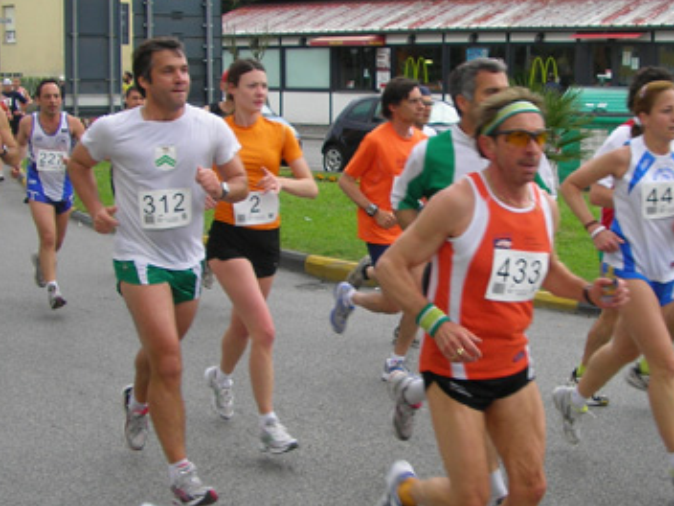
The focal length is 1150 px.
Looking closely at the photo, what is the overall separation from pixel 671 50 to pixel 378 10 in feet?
40.2

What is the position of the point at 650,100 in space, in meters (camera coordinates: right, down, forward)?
(1.52, -0.74, 5.52)

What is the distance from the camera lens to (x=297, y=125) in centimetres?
4196

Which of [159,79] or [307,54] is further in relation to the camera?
[307,54]

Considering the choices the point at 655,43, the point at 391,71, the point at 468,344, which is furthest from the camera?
the point at 391,71

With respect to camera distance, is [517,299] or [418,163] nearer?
[517,299]

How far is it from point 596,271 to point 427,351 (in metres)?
7.07

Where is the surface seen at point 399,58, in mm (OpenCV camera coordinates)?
(2080, -6489, 38423)

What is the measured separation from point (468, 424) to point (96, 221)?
2236mm

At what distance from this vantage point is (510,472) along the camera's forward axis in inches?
154

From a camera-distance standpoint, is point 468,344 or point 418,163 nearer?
point 468,344

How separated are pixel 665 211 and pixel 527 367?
1.86m

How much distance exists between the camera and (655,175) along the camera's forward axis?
555cm

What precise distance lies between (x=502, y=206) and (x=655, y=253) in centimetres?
187

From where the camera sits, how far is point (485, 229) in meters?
3.91

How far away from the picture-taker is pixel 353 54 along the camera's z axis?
3985 centimetres

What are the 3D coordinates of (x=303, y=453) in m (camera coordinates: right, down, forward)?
(-0.17, 1.05, 6.05)

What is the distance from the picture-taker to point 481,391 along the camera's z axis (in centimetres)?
396

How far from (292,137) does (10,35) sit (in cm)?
5214

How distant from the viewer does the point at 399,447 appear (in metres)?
6.09

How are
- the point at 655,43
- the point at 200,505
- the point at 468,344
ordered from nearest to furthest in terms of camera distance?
the point at 468,344, the point at 200,505, the point at 655,43

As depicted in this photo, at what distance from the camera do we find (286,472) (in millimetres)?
5747

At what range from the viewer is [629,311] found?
5.30 m
